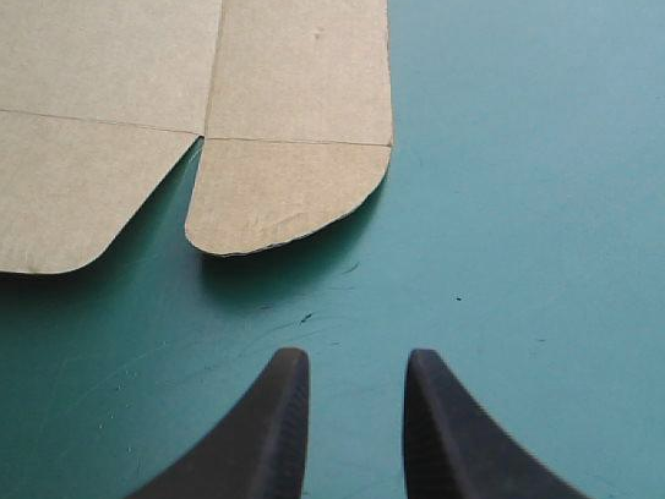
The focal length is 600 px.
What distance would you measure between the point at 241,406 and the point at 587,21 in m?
0.359

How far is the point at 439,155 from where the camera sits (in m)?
0.307

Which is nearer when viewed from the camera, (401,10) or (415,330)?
(415,330)

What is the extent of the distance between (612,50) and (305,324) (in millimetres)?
248

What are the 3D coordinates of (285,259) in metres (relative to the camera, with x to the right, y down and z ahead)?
(-0.021, 0.005, 0.269)

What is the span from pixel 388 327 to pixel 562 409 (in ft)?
0.248

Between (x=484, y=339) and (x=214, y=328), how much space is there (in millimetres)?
112

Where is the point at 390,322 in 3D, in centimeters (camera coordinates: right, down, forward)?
(2.5, 3.1, 25.9)

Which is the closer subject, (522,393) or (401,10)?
(522,393)

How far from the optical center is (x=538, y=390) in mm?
243

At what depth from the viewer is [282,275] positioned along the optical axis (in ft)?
0.869

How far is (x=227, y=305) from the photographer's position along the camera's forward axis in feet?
0.842

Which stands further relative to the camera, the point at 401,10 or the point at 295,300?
the point at 401,10

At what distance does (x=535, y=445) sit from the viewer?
22.8 cm

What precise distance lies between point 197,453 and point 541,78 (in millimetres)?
316

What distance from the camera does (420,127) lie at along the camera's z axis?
317mm

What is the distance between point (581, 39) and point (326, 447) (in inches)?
10.91

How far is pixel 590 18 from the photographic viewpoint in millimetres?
366

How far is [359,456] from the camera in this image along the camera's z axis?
230 mm

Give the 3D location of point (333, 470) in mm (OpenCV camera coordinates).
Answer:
(1, 82, 227)

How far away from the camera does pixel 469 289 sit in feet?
0.877
